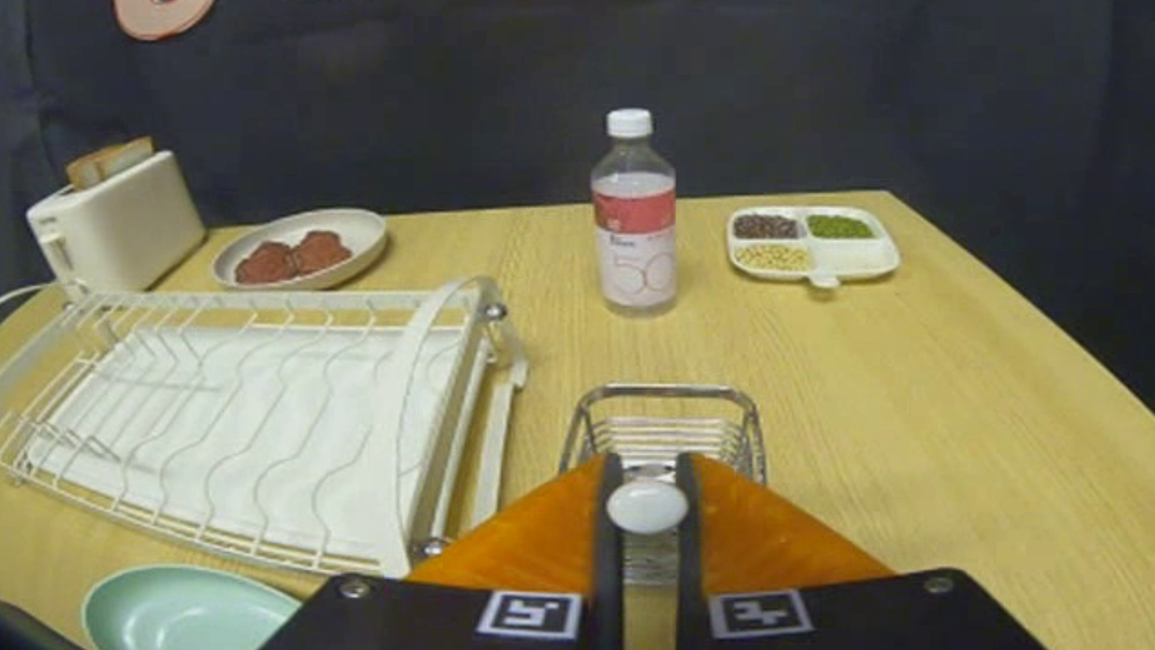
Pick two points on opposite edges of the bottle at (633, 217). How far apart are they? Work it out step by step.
Actual span ≈ 14.6 cm
Endpoints: (631, 109), (635, 313)
Span in pixels = √((635 - 631)² + (313 - 109)²) = 204 px
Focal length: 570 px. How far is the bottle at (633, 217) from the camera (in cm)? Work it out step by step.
Distance from the camera = focal length · actual span / span in pixels = 570 · 14.6 / 204 = 40.8 cm
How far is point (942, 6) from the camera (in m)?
0.487
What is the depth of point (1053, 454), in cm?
25.6
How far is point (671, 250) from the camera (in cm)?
40.1
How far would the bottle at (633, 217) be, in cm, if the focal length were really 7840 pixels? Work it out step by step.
Distance from the camera = focal length · actual span / span in pixels = 7840 · 14.6 / 204 = 561.1 cm
